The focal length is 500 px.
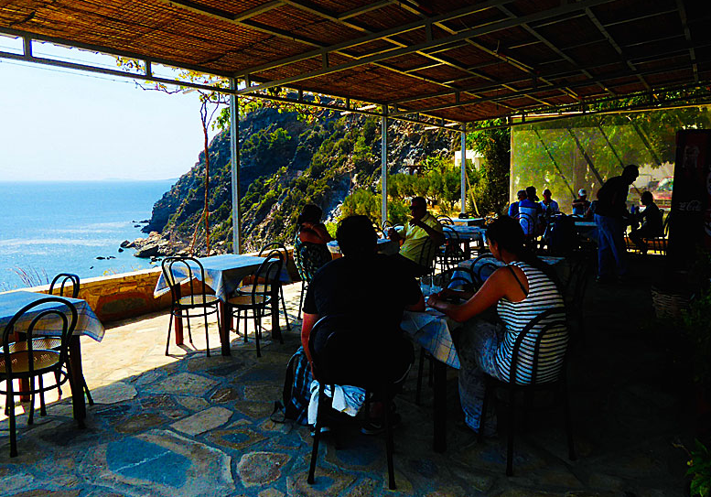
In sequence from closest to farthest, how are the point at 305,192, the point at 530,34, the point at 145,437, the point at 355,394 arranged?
the point at 355,394 < the point at 145,437 < the point at 530,34 < the point at 305,192

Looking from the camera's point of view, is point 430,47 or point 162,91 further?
point 162,91

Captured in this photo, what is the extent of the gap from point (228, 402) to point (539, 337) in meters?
2.14

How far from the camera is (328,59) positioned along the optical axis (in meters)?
5.86

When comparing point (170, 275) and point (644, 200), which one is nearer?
point (170, 275)

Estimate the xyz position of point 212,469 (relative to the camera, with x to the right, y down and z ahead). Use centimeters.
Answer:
(-75, 116, 266)

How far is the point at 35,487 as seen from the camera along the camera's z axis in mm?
2501

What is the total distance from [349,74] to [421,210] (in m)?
2.27

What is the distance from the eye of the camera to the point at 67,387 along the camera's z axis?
3806mm

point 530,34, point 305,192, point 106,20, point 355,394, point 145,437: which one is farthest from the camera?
point 305,192

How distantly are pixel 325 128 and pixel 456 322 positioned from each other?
4475 centimetres

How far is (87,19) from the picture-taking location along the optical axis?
4.08 metres

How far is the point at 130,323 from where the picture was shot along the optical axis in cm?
560

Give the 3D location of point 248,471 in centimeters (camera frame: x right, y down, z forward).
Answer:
(-56, 116, 262)

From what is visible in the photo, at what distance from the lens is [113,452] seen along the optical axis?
9.30ft

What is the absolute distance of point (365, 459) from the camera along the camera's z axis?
2.70 meters

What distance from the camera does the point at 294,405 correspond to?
10.2 ft

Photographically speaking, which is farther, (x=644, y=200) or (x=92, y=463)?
(x=644, y=200)

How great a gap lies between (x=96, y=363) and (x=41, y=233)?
293 ft

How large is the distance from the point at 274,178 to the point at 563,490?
44650 millimetres

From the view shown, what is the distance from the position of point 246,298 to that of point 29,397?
5.79ft

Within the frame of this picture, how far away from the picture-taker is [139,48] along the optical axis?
492 centimetres

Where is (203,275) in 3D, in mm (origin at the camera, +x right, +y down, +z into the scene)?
(-1308, 236, 4347)
